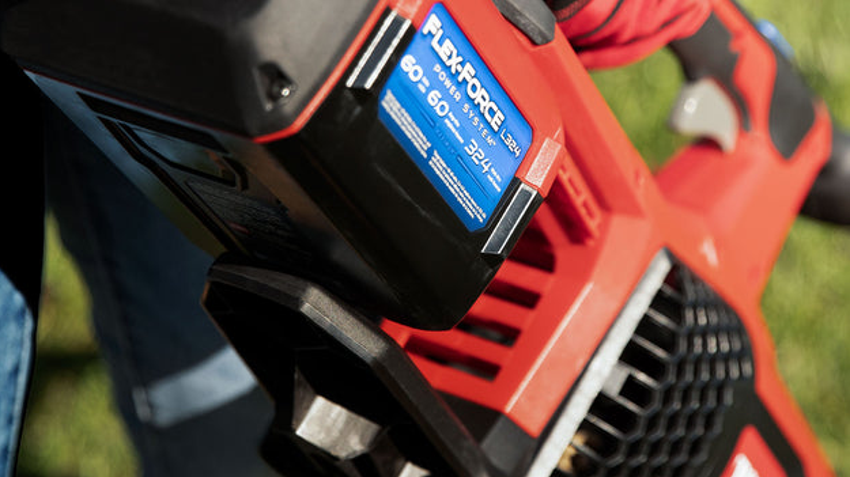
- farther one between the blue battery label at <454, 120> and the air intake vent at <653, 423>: air intake vent
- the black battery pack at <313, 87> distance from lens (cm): 59.8
